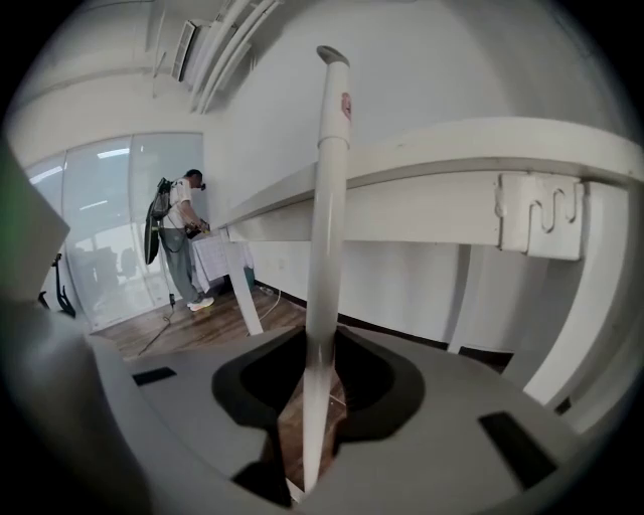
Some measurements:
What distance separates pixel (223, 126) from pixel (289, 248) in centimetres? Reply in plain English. Straight-line distance, pixel (223, 126) to pixel (289, 248): 227.8 centimeters.
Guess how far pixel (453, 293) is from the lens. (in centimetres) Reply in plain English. From the lens, pixel (453, 293) is about 50.4 centimeters away.
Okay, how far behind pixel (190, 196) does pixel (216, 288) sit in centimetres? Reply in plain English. The depth gap between pixel (190, 196) and the farther pixel (216, 288) is 56.8 centimeters.
